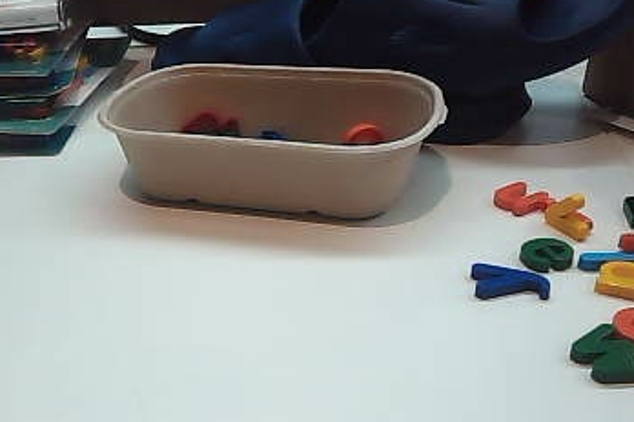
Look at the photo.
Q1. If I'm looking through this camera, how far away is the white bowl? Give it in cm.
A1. Approx. 42.1 cm

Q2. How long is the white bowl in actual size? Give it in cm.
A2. Approx. 15.8 cm

